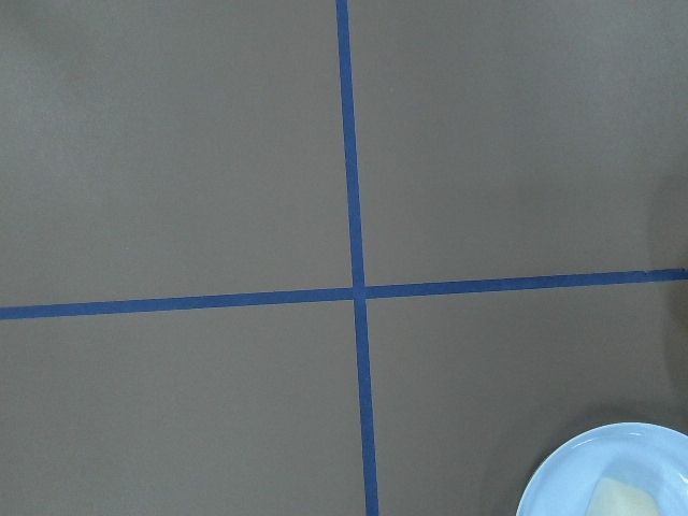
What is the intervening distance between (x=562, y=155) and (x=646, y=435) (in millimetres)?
229

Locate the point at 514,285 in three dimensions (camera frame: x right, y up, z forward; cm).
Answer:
(13.8, -2.0, 40.3)

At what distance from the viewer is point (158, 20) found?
1.399 feet

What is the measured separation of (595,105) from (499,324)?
0.658 feet

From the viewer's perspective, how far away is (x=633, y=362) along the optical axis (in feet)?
1.300

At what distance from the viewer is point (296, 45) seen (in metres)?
0.423

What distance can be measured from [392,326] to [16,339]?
0.304 meters

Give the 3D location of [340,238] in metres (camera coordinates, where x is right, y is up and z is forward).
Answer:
(-0.003, 0.018, 0.408)

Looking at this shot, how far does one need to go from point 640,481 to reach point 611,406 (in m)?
0.059

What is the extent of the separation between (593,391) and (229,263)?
308mm

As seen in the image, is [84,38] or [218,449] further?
[84,38]

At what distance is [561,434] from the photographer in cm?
39.1

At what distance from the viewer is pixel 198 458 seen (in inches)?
15.40

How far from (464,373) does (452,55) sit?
26.5 centimetres

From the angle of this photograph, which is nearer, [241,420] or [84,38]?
[241,420]

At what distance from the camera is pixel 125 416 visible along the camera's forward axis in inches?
15.54

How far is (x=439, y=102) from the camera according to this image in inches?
16.45

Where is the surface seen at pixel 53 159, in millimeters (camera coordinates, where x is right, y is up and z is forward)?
(-242, 84, 415)

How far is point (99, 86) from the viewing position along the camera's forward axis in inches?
16.57

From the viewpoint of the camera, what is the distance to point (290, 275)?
1.328ft
